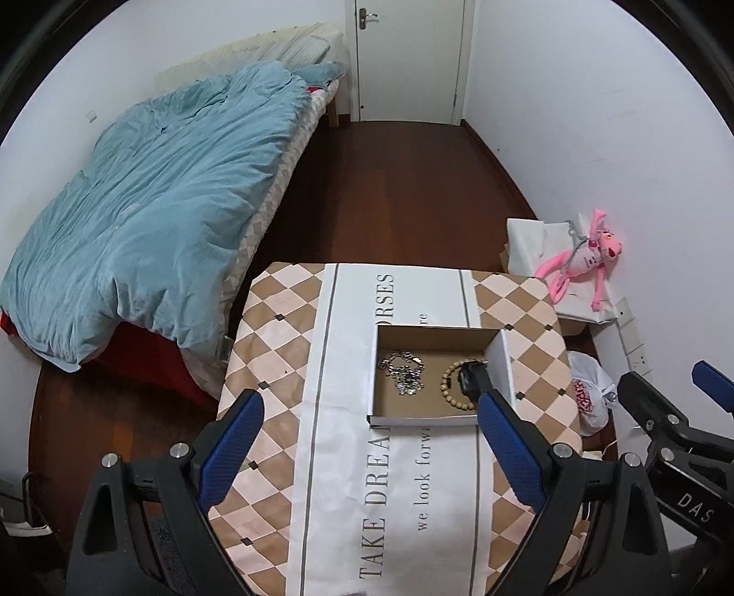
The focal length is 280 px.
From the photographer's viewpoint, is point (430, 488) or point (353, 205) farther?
point (353, 205)

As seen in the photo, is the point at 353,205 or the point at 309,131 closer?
the point at 309,131

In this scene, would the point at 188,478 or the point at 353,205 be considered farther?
the point at 353,205

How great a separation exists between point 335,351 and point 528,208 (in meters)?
1.352

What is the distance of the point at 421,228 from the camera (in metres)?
1.238

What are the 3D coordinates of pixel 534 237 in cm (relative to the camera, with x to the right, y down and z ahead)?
(62.7, -28.3, 90.6)

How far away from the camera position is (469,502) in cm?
29.8

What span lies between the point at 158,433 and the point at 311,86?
1864 millimetres

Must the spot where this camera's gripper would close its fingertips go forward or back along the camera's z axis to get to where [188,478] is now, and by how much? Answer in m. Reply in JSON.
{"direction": "back", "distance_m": 0.072}

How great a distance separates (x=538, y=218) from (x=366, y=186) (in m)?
0.923

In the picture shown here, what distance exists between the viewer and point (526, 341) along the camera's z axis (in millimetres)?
424

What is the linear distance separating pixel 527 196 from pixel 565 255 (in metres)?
0.626

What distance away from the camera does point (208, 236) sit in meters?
0.421

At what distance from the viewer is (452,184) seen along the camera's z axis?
145.5 centimetres

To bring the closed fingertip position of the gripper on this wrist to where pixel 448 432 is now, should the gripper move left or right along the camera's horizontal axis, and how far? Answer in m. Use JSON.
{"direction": "right", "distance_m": 0.111}

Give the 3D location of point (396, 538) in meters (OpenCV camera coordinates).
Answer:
(0.036, 0.292, 0.276)

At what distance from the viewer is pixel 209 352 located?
1.432 feet

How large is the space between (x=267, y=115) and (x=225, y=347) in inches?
29.74

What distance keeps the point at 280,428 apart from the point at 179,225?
1.214ft

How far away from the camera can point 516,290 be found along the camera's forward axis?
481 mm

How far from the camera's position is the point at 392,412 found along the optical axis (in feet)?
1.220

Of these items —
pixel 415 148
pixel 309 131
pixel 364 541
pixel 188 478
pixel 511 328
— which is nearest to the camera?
pixel 188 478

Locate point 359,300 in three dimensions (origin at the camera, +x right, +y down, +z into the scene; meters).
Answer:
(-0.016, -0.020, 0.473)

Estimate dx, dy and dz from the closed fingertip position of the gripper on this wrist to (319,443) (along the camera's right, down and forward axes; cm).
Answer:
(-6.6, 14.3, 21.8)

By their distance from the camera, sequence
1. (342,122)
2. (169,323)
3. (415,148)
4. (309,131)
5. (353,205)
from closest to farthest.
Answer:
1. (169,323)
2. (309,131)
3. (353,205)
4. (415,148)
5. (342,122)

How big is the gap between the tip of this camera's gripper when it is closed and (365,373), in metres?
0.279

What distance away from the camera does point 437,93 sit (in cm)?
172.0
